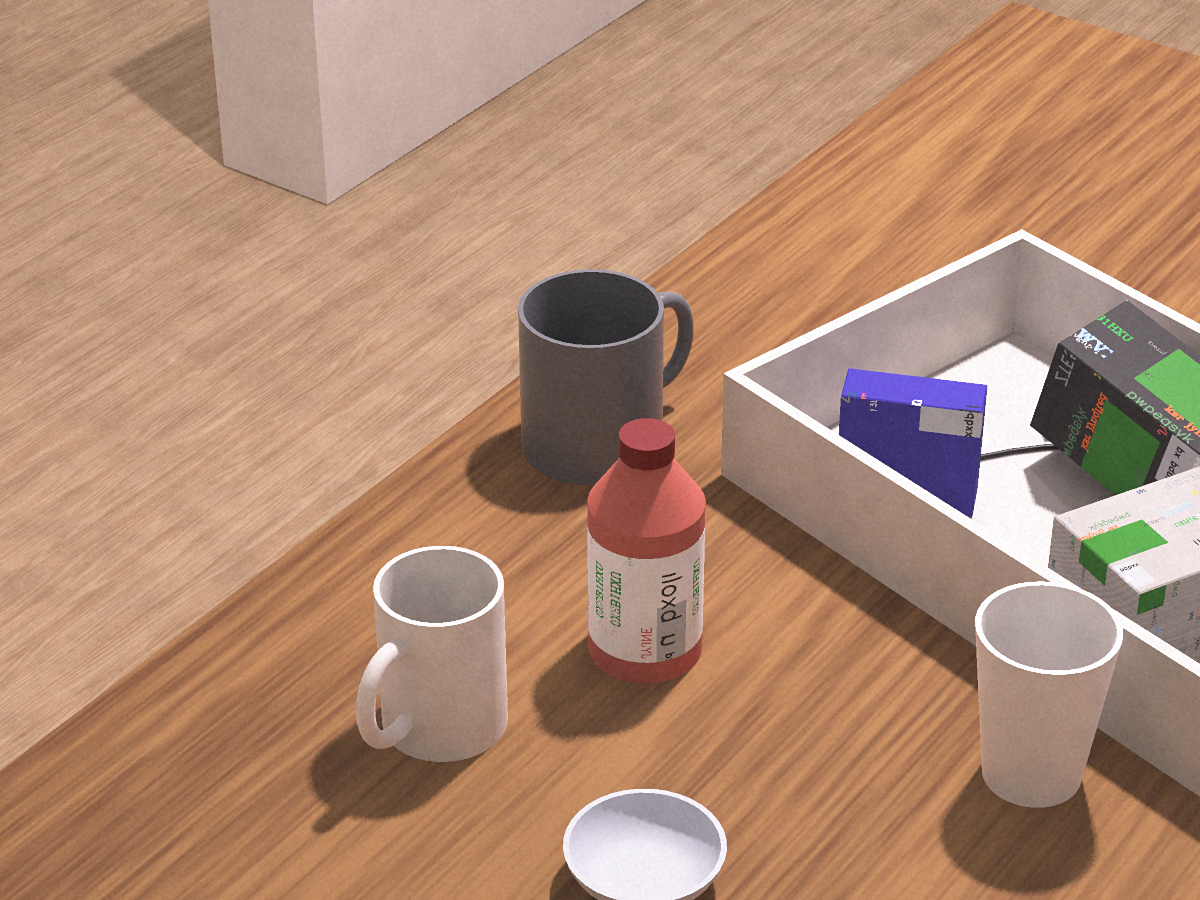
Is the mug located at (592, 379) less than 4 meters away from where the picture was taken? yes
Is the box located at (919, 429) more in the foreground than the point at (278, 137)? yes
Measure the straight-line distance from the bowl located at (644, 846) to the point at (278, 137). 2.02 meters
